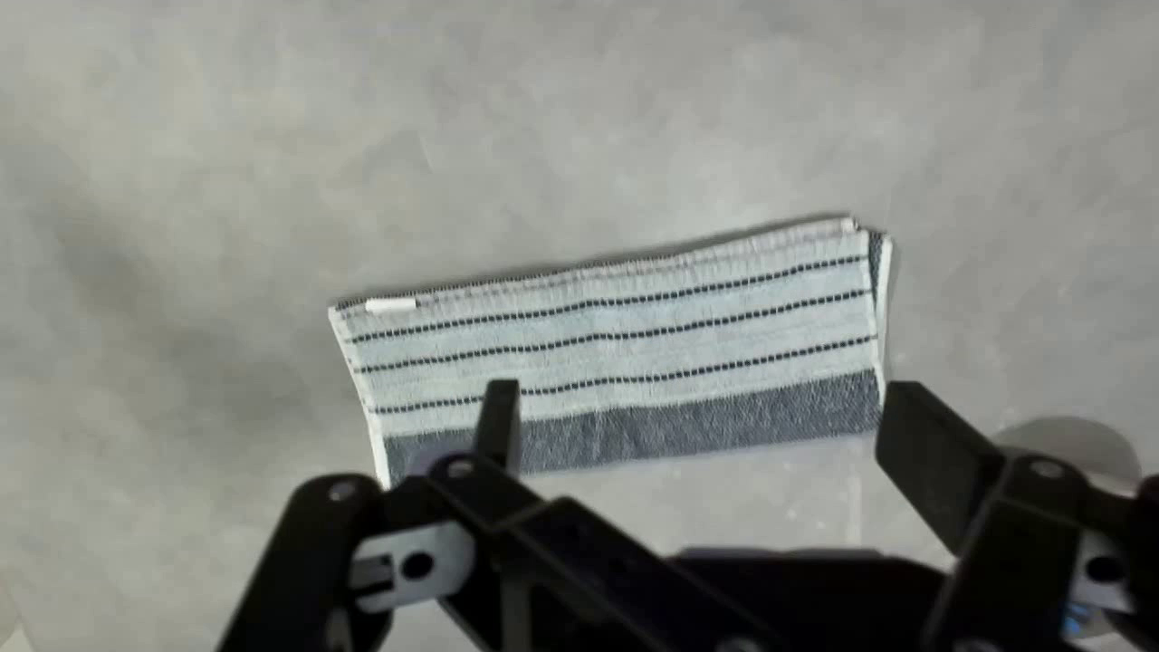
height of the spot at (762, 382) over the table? It's 2.0 cm up.
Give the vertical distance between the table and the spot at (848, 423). Its height is 2.2 cm.
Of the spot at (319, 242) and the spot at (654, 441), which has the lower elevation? It's the spot at (319, 242).
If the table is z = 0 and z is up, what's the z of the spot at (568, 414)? It's 2.0 cm up.
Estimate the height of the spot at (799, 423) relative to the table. It's 2.3 cm up.
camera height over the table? The camera is at 48.7 cm.
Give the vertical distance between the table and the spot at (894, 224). It's 0.0 cm up.
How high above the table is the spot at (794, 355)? Its height is 1.9 cm.
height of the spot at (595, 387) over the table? Its height is 1.9 cm.
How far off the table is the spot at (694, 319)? Its height is 2.0 cm.
